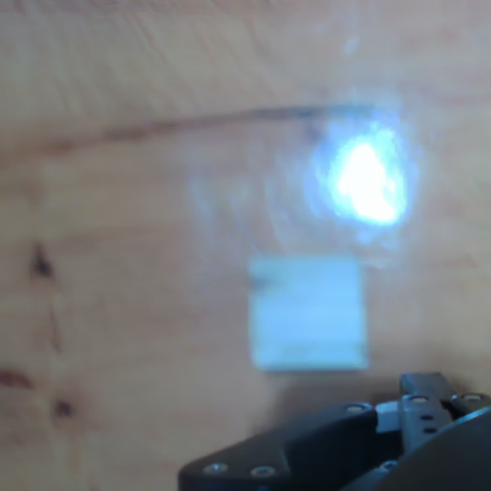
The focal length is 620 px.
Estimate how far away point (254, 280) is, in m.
0.278
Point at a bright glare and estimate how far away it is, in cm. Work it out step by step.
Location: (366, 183)
Opposite edges: (332, 171), (404, 192)
Size in pixels = sqrt((404 - 332)^2 + (192 - 171)^2) = 75 px
True size: about 4.0 cm
Distance from the camera = focal length * true size / size in pixels = 620 * 4.0 / 75 = 33.1 cm
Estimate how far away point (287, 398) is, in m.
0.323
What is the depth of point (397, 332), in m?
0.324
